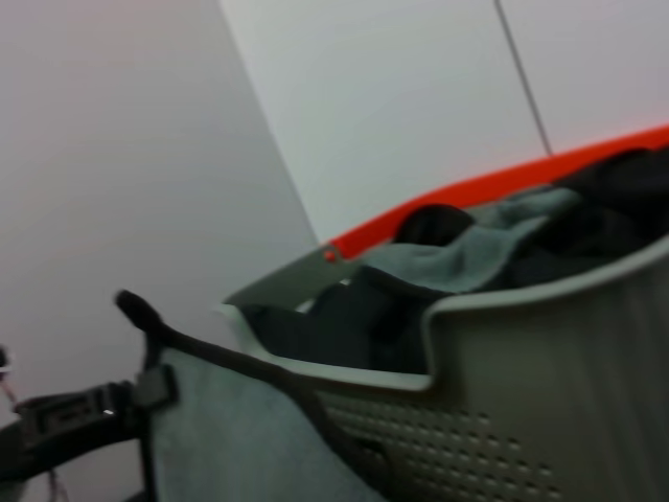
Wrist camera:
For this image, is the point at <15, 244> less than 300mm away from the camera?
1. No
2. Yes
1. No
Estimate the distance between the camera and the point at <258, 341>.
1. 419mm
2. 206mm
1. 419mm
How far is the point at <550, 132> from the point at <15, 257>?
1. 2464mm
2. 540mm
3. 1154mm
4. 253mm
2. 540mm
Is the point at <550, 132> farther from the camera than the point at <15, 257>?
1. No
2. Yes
1. No
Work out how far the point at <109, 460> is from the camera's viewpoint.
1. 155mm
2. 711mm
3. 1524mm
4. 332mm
2. 711mm
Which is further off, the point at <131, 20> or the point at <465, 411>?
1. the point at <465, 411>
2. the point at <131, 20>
2. the point at <131, 20>
